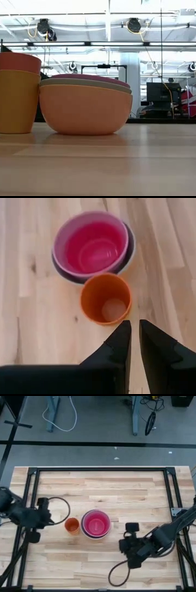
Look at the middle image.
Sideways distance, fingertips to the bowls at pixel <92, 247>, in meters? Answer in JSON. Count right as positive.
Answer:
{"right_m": -0.074}
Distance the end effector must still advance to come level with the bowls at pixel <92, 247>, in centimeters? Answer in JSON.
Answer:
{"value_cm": 32.3}
